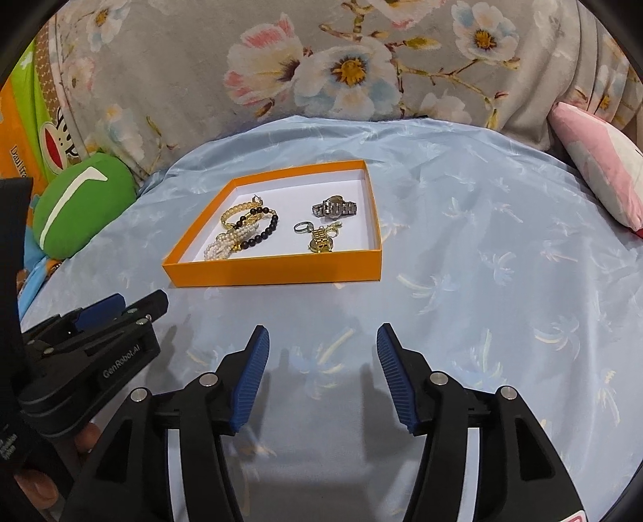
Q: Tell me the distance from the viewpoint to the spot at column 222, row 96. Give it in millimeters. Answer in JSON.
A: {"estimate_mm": 408}
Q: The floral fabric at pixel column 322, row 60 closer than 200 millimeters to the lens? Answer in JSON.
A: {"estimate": false}
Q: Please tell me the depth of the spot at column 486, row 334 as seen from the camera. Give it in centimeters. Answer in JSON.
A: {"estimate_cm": 14}
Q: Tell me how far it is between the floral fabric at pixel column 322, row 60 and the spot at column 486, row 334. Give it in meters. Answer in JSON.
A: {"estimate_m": 0.51}
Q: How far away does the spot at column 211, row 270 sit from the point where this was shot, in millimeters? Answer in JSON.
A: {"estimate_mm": 203}
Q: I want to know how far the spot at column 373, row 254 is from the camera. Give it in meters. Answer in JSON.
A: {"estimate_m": 0.18}
